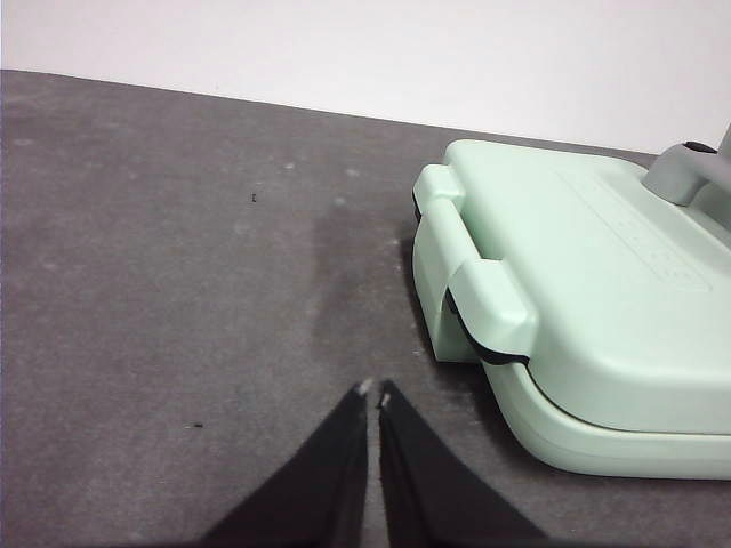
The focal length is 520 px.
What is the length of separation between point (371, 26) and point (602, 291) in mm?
517

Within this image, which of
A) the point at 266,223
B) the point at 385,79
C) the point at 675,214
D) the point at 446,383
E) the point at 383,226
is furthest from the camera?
the point at 385,79

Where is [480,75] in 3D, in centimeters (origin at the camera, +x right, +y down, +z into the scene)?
(14.0, -26.2, 68.5)

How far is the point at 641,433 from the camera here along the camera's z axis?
215 millimetres

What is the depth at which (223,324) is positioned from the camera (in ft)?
1.006

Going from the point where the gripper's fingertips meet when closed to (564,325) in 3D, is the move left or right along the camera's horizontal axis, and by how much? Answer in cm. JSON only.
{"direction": "right", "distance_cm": 7.8}

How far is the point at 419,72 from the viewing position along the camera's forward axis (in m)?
0.674

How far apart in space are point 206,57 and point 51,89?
17.4 centimetres

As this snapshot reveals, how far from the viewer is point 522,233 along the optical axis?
0.274 meters

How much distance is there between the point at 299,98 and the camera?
674 mm

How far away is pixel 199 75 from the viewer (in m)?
0.643

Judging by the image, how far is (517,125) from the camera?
2.397 feet

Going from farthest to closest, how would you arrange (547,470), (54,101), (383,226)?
(54,101), (383,226), (547,470)

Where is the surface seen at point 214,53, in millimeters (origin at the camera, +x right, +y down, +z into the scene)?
(-193, -268, 630)

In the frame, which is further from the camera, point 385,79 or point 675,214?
point 385,79

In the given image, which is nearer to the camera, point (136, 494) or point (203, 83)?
point (136, 494)

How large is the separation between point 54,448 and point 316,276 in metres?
0.186

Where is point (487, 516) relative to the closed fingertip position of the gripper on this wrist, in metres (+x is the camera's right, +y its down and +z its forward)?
(0.014, 0.003, -0.053)

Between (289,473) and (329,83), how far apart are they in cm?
65.0

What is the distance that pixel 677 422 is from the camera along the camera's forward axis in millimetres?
212

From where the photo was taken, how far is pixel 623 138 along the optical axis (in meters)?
0.760

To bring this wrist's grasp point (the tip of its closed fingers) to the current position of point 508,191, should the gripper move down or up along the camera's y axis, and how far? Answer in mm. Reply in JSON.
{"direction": "up", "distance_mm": 81}

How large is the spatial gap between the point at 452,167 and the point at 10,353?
281mm

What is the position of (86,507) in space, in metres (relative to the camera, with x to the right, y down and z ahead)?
(-0.114, 0.092, 0.205)

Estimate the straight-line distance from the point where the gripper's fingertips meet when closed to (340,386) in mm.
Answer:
162

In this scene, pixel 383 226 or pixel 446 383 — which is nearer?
pixel 446 383

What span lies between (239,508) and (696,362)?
19.8 centimetres
